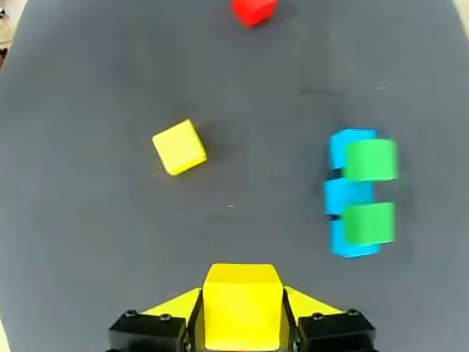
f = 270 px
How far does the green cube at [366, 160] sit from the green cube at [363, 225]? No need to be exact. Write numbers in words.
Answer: two inches
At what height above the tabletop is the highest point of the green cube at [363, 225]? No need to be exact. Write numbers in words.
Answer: two inches
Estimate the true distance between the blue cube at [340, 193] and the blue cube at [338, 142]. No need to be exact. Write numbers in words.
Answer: two inches
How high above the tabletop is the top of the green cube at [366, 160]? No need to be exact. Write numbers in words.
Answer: two inches
